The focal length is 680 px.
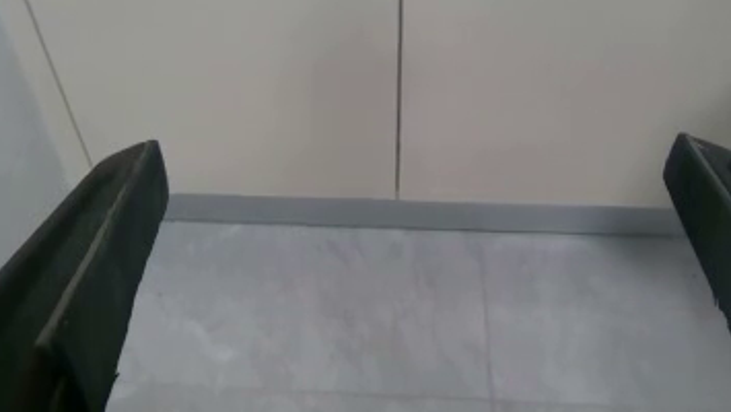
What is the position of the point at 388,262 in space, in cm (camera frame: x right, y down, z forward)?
(3.4, 8.6, 102.6)

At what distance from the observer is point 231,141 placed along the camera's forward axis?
886 mm

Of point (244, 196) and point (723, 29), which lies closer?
point (723, 29)

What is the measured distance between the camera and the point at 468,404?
2.771 ft

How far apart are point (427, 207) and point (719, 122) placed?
1.377ft

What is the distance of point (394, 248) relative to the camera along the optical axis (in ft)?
3.44

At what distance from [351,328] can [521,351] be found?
235 mm

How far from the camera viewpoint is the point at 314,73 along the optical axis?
2.621 feet

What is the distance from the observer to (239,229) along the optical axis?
1.08 meters

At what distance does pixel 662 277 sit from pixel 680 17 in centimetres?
42.2

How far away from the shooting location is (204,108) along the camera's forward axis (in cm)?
84.9

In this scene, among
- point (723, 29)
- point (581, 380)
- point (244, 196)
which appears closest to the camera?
point (723, 29)

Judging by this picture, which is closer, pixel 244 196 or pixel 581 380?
pixel 581 380

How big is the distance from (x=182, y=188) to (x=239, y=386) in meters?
0.28

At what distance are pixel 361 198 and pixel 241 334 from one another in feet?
0.83

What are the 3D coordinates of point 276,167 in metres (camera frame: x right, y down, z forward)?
(-0.121, -0.053, 0.916)

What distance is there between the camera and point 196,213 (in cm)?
107.9

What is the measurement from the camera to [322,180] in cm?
92.9

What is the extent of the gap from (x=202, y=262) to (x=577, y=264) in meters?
0.57

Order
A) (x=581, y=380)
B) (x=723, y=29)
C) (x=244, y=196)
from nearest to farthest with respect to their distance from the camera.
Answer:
(x=723, y=29)
(x=581, y=380)
(x=244, y=196)

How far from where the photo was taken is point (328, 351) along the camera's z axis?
0.91 meters

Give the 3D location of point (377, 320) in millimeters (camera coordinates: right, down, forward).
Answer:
(17, 160, 946)
